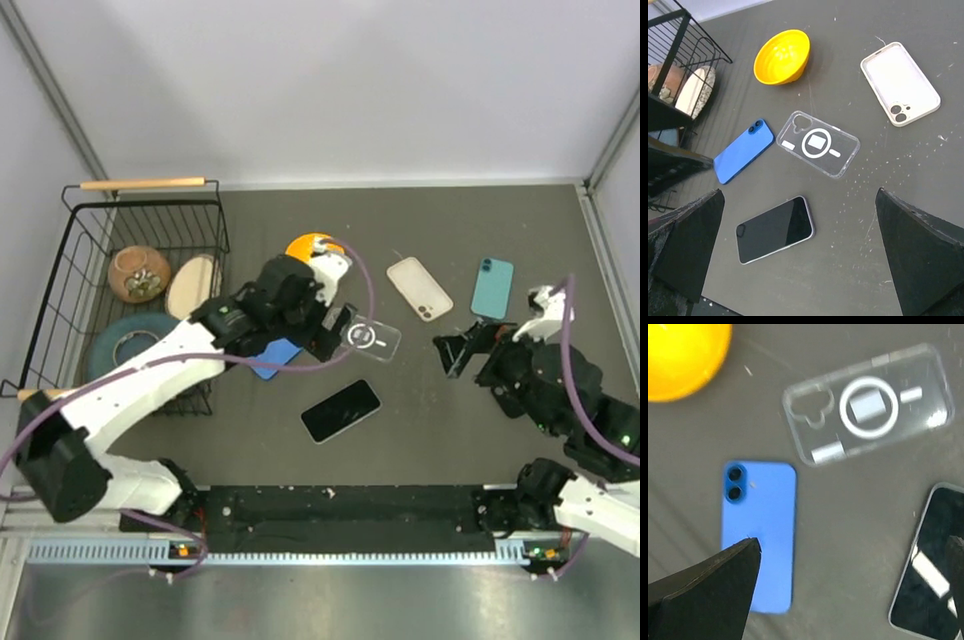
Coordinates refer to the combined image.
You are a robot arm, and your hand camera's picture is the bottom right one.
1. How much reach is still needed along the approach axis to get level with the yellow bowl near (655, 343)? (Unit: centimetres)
21.7 centimetres
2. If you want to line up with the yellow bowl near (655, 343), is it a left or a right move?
left
